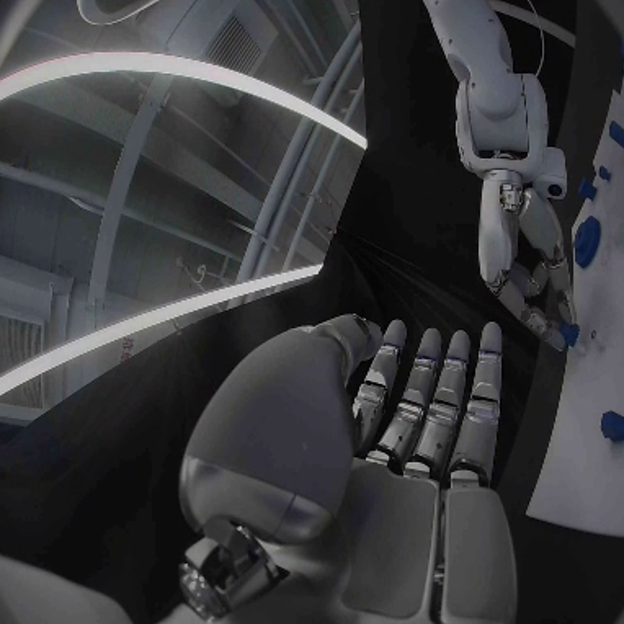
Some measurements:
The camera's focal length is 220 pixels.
The spot at (245, 234) sits deeper in the scene than the spot at (458, 205), by 1.63 m.
Between the spot at (417, 219) and the spot at (131, 201), the lens is nearest to the spot at (417, 219).
Relative to the camera, the spot at (379, 206) sits at a depth of 1.42 m.
